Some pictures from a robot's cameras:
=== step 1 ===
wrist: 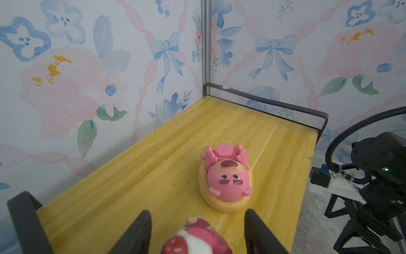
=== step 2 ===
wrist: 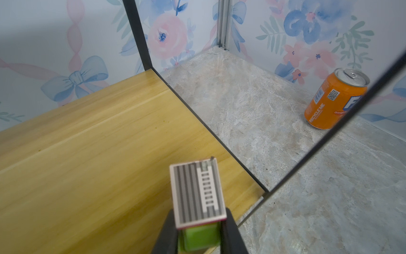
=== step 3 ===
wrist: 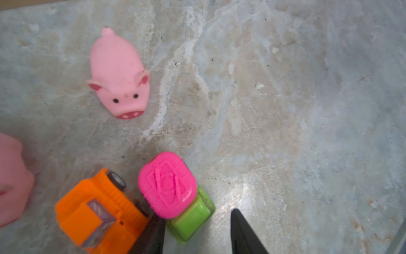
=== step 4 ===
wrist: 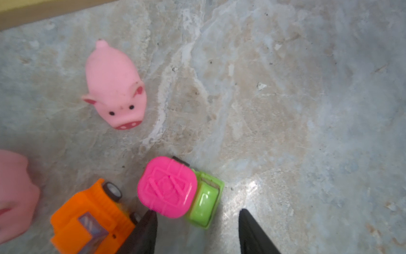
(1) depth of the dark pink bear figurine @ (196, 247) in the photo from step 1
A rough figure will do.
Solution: 3 in
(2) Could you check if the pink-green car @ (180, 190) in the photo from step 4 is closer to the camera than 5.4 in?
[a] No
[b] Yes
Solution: [b]
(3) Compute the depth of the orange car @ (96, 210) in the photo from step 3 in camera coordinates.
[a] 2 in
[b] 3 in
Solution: [b]
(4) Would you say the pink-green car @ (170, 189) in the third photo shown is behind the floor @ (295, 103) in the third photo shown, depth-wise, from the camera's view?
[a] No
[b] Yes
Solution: [a]
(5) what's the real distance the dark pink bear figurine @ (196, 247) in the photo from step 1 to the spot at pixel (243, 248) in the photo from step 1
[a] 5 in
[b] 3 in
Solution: [b]
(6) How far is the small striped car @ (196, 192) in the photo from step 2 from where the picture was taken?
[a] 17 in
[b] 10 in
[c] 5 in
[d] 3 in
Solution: [d]
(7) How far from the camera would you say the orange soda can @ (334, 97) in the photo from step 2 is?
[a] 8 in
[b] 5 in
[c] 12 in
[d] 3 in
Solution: [c]
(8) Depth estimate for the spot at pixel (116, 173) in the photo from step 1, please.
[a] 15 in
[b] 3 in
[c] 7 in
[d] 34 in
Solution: [c]
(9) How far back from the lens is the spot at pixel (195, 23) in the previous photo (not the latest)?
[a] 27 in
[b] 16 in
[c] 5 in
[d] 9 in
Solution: [c]
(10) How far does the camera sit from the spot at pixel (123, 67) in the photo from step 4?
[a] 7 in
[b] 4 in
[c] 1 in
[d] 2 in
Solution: [b]
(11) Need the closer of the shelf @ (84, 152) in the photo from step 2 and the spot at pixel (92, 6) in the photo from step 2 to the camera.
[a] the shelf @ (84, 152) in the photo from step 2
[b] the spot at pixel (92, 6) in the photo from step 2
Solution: [a]
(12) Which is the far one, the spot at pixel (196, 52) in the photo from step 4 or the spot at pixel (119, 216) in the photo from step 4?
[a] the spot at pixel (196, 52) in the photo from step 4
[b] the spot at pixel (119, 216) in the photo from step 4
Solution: [a]
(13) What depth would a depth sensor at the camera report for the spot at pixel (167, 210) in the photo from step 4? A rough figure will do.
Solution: 3 in
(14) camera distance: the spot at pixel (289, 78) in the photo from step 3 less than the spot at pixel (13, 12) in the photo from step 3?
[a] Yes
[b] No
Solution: [b]
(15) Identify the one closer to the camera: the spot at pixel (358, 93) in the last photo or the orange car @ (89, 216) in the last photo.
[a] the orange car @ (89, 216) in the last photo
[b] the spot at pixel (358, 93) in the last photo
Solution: [a]
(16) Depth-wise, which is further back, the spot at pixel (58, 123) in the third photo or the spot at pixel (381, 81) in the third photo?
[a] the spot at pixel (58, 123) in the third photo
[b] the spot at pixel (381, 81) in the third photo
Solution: [b]
